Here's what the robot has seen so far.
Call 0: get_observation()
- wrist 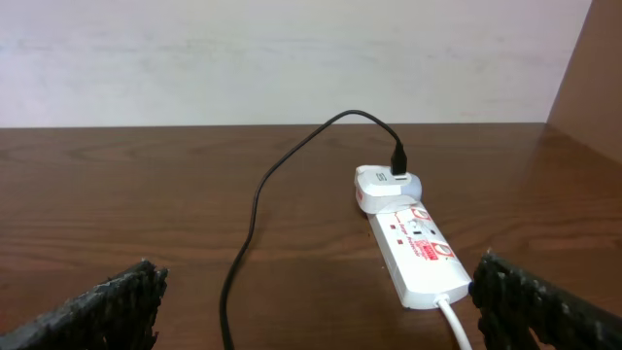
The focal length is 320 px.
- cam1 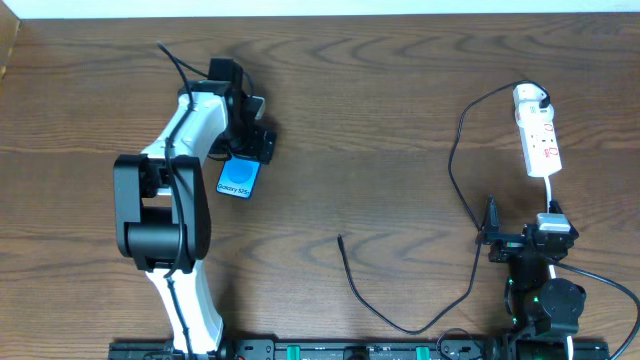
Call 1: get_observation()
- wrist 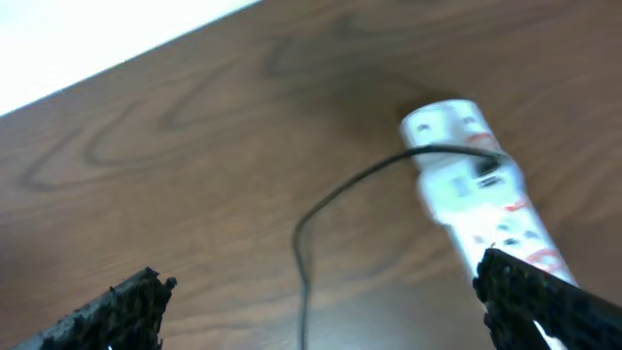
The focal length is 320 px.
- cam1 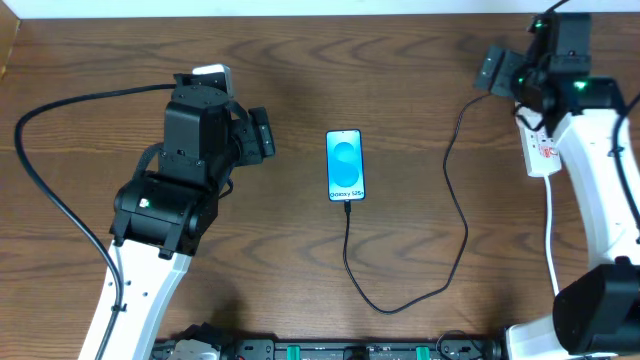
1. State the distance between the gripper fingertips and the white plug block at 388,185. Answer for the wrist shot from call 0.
26.1 cm
